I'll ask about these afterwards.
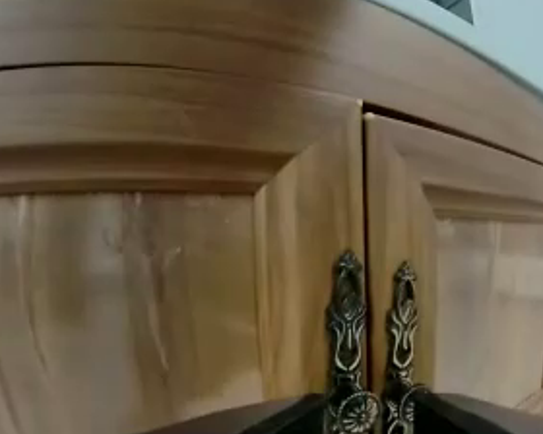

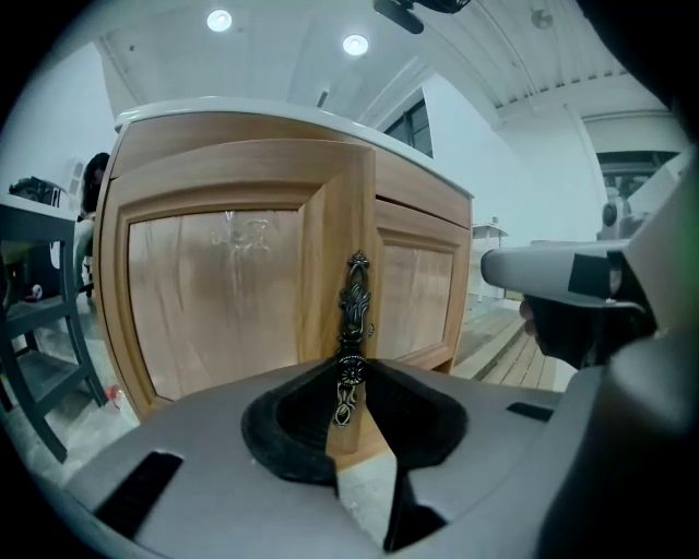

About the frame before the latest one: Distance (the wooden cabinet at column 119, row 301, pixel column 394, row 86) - 170 mm
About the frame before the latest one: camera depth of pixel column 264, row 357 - 123 mm
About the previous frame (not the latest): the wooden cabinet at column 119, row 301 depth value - 117 mm
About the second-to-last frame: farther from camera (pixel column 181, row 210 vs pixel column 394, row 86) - pixel column 394, row 86
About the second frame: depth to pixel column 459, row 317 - 308 mm
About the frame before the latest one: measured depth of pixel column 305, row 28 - 138 mm
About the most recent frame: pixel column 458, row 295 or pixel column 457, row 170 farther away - pixel column 457, row 170
